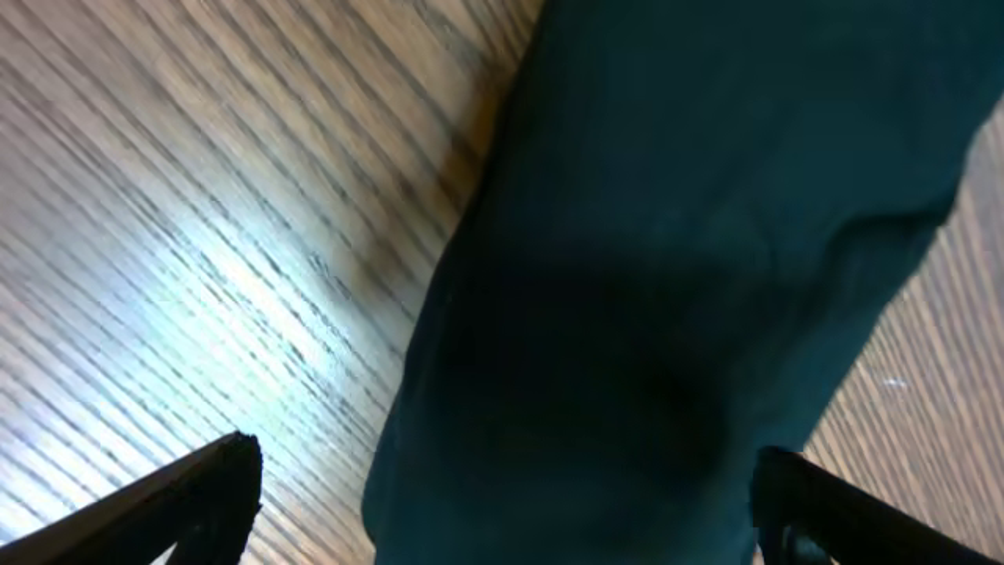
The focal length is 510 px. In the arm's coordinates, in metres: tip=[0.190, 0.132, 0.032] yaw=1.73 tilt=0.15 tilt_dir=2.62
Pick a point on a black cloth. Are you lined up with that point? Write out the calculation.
Black cloth: at (709, 209)
Spot straight below the gripper: (487, 372)
Offset right in the image ≈ 0.052 m
Offset up in the image ≈ 0.041 m
Image right, in the arm's axes = (cos(yaw), sin(yaw)) = (cos(1.73), sin(1.73)) = (-0.159, 0.987)
Image up, in the arm's axes = (-sin(yaw), cos(yaw)) = (-0.987, -0.159)
Move = offset right × image right + offset up × image up = 0.052 × (-0.159, 0.987) + 0.041 × (-0.987, -0.159) = (-0.049, 0.045) m
New position = tip + move = (0.190, 0.132) + (-0.049, 0.045) = (0.141, 0.177) m
Length of the move = √((-0.049)² + 0.045²) = 0.067 m
Lined up (within 0.02 m)? 0.067 ≥ 0.02, so no
